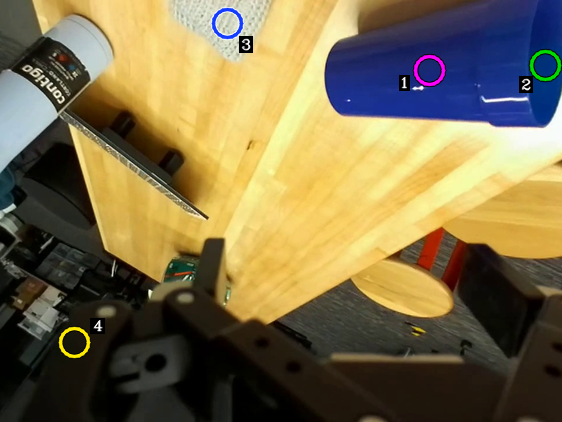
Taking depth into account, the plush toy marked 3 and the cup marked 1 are 20cm apart.
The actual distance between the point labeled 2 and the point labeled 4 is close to 30cm.
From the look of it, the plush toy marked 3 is 39cm from the camera.
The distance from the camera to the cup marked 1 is 28cm.
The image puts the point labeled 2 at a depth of 27cm.
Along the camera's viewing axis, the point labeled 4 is 9cm out.
